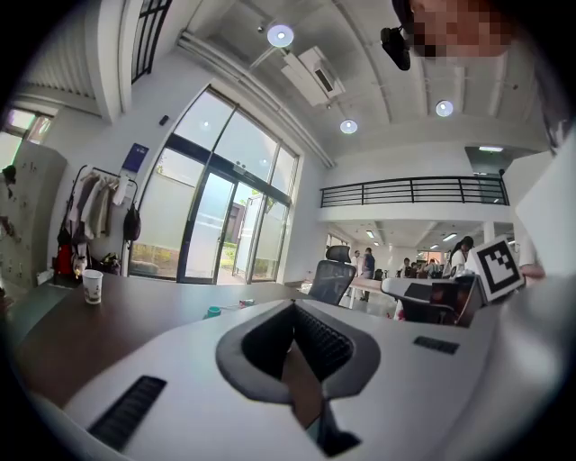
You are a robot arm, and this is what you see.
[request] Is the spot at pixel (308, 133) at less than 1.5 m from the camera? Answer yes or no.
[reply] No
[request] Is the spot at pixel (173, 268) at less than 1 m from the camera? Answer yes or no.
[reply] No
[request] Is the spot at pixel (232, 186) at less than 2 m from the camera? Answer yes or no.
[reply] No
[request] Is the spot at pixel (194, 230) at less than 1 m from the camera? Answer yes or no.
[reply] No
